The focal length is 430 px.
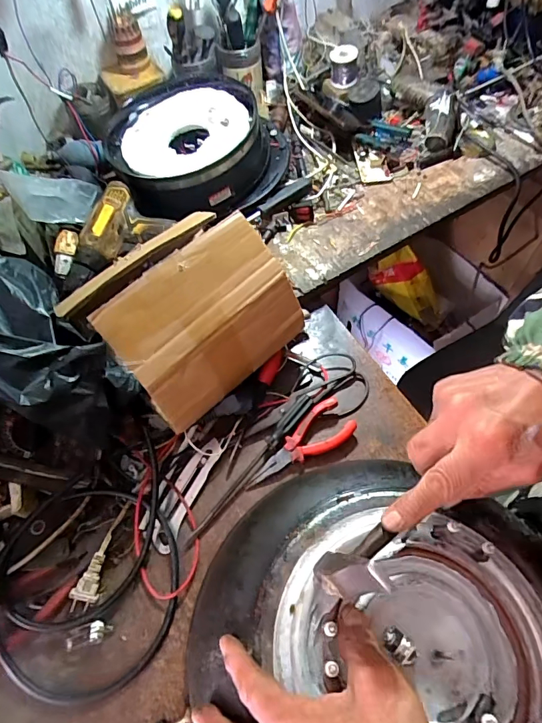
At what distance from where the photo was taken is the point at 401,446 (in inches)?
20.46

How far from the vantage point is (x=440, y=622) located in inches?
11.79

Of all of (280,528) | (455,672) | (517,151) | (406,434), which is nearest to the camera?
(455,672)

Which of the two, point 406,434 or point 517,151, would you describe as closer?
point 406,434

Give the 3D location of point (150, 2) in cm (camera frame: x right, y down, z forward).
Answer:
(-23.4, -69.7, 83.0)

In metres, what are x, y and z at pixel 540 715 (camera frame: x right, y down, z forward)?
(0.171, 0.224, 0.270)

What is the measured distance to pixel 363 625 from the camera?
283 mm

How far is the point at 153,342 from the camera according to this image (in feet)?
1.41

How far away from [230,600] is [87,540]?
20.7 centimetres

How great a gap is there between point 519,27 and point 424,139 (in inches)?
14.93

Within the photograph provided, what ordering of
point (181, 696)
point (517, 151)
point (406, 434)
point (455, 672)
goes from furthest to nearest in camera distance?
point (517, 151) → point (406, 434) → point (181, 696) → point (455, 672)

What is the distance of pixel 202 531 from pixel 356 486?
19.3cm

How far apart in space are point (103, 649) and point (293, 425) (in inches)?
11.59

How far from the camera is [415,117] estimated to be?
803mm

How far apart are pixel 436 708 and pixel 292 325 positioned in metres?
0.37

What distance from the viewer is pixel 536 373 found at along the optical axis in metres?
0.29

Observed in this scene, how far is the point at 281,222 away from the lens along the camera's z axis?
2.199 feet

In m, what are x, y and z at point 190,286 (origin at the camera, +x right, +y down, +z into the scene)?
(-0.083, -0.078, 0.442)

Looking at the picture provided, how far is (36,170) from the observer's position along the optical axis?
0.82m

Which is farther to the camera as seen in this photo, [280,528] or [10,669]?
[10,669]

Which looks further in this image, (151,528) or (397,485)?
(151,528)

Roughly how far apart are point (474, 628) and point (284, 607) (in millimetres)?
133

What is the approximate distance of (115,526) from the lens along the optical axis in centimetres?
45.8
